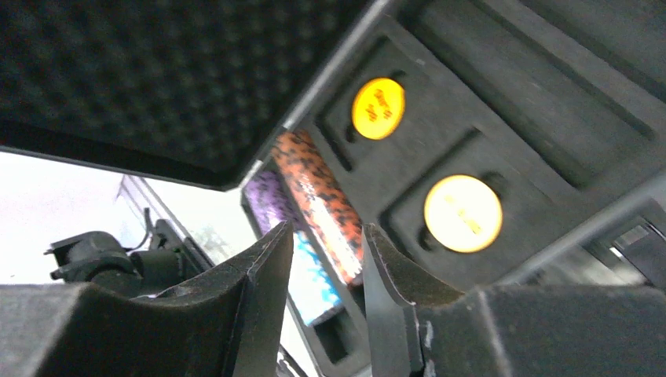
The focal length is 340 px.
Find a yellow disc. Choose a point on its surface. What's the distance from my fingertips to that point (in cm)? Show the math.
Where the fingertips would meet: pixel (326, 229), depth ≈ 14.9 cm
Yellow disc: pixel (463, 206), depth ≈ 21.9 cm
Forward = object depth - fingertip depth = 21.9 - 14.9 = 7.0 cm
Right of the fingertips ≈ 8.6 cm
Down from the fingertips ≈ -0.6 cm
Straight-line distance = √(forward² + right² + down²) = √(7.0² + 8.6² + (-0.6)²) = 11.1 cm
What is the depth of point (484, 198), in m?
0.211
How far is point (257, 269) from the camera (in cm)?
9.2
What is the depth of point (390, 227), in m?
0.247
